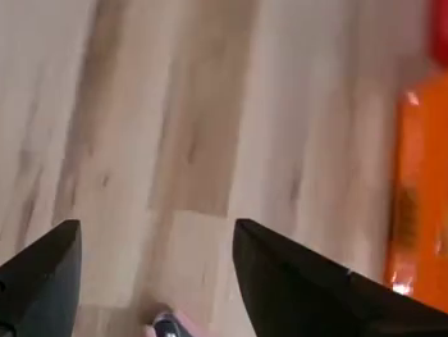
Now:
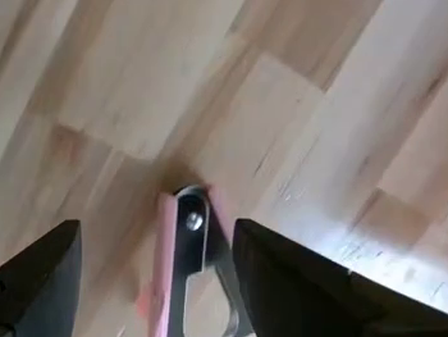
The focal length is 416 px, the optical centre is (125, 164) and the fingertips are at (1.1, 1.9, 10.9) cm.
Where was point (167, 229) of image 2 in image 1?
out of view
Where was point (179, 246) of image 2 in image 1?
out of view
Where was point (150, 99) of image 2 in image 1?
[114, 265]
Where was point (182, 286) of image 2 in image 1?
out of view
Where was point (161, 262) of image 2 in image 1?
out of view
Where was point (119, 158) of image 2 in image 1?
[107, 311]
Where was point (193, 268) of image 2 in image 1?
out of view
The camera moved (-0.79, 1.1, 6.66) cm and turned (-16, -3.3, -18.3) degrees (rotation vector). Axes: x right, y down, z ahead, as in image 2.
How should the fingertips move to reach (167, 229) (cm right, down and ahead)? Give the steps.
Match in image 1: out of view, so can't triangulate
Depth by eye: about 13.1 cm
Right of the camera = (x - centre x) * depth / focal length = (167 - 125) * 13.1 / 416 = 1.3 cm
Down from the camera = (y - centre y) * depth / focal length = (229 - 164) * 13.1 / 416 = 2.0 cm
Offset = (right, down, depth) - fingertips = (1.3, 2.0, 13.1) - (1.1, 1.9, 10.9) = (0.2, 0.1, 2.2) cm
Would the fingertips close on that exact spot? no
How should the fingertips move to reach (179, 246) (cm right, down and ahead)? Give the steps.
Match in image 1: out of view, so can't triangulate
Depth by eye: about 13.1 cm
Right of the camera = (x - centre x) * depth / focal length = (179 - 125) * 13.1 / 416 = 1.7 cm
Down from the camera = (y - centre y) * depth / focal length = (246 - 164) * 13.1 / 416 = 2.6 cm
Offset = (right, down, depth) - fingertips = (1.7, 2.6, 13.1) - (1.1, 1.9, 10.9) = (0.6, 0.7, 2.2) cm
Would the fingertips close on that exact spot? no
